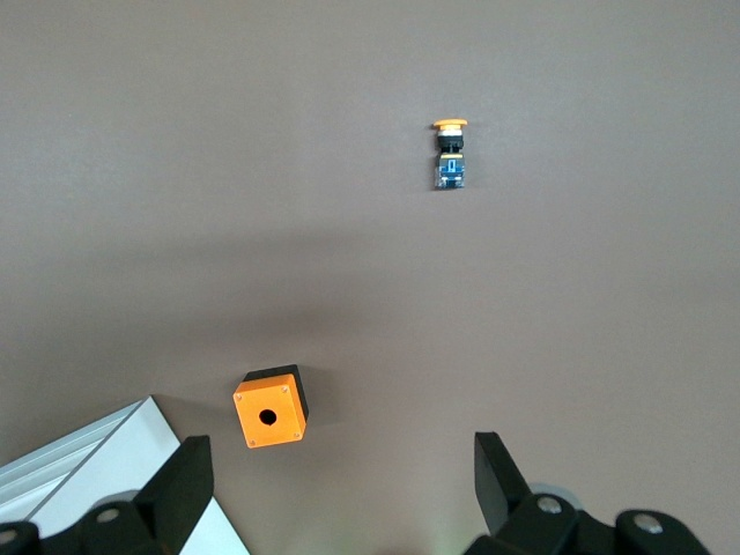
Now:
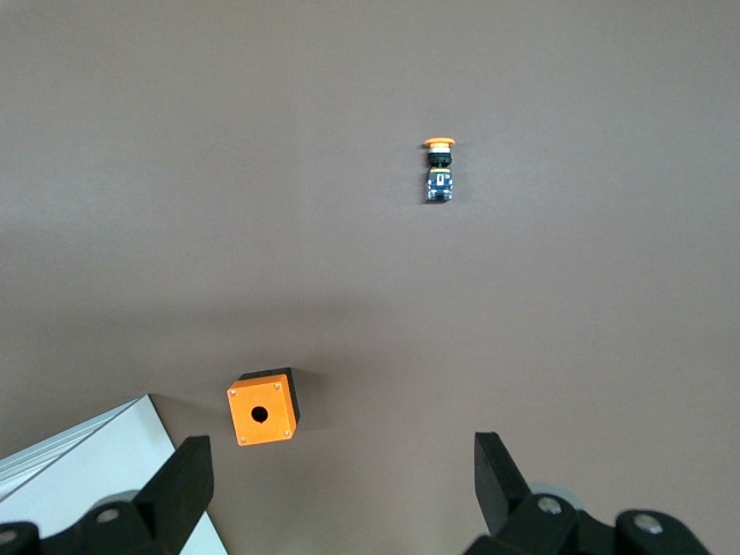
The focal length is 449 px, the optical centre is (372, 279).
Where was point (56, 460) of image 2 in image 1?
[60, 484]
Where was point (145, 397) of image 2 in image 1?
[148, 399]
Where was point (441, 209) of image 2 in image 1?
[452, 196]
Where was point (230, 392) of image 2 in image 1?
[236, 396]
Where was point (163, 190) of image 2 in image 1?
[150, 182]
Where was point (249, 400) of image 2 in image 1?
[256, 403]
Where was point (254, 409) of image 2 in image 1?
[262, 412]
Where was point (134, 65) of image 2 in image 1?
[105, 41]
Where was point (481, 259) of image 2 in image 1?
[495, 248]
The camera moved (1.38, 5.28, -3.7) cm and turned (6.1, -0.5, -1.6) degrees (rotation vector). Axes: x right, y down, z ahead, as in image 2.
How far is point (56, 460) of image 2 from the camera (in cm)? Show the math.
Same point in image 1: (60, 484)
Lens distortion: small
Without the rotation = (60, 484) rotated by (-6.1, 0.5, 1.6) degrees = (42, 534)
Shift in y = 534 - 460 = 74 px
Pixels from centre = 534 - 279 = 255 px
Depth = (focal length * move down - pixels from centre * move ahead) / shift = (449 * 5.28 - 255 * (-3.7)) / 74 = (2370.72 - (-943.5)) / 74 = 3314.22 / 74 = 44.8 cm
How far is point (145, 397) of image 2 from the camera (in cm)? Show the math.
Same point in image 1: (148, 399)
Lens distortion: small
Without the rotation = (148, 399) rotated by (-6.1, 0.5, 1.6) degrees = (141, 445)
Shift in y = 445 - 397 = 48 px
Pixels from centre = 445 - 279 = 166 px
Depth = (focal length * move down - pixels from centre * move ahead) / shift = (449 * 5.28 - 166 * (-3.7)) / 48 = (2370.72 - (-614.2)) / 48 = 2984.92 / 48 = 62.2 cm
